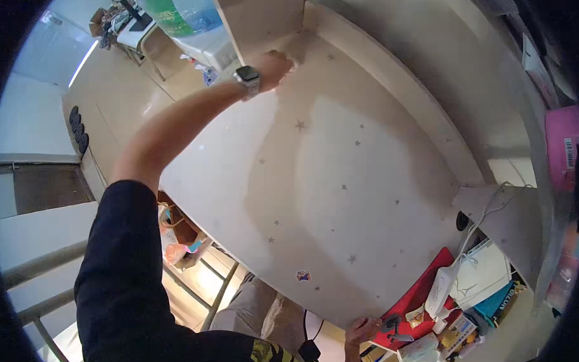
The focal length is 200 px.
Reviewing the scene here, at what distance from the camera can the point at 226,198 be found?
43.9 cm

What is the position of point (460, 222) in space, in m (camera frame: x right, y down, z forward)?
(0.530, 0.122, 0.425)

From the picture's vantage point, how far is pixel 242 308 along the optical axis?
58.6 cm

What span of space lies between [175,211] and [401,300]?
28.06 inches

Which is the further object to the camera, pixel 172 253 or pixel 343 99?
pixel 172 253

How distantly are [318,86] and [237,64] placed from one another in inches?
8.05

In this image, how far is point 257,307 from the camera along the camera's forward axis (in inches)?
25.73

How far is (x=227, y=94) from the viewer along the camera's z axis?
275 millimetres

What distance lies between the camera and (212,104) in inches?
10.52

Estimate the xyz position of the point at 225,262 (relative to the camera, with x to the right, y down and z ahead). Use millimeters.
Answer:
(-435, 547, 1204)

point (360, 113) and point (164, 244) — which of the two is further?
point (164, 244)

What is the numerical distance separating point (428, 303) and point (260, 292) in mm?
688

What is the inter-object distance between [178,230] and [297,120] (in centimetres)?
41.7

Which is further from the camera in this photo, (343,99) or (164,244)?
(164,244)

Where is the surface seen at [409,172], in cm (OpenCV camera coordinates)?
(30.5, -2.6, 43.7)

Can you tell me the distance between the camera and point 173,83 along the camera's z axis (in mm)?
1405

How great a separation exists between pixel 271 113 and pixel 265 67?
0.367ft

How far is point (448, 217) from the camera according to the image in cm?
45.2

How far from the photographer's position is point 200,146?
1.418ft

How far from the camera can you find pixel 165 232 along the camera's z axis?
592 mm

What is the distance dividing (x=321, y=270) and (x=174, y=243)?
1.649 feet
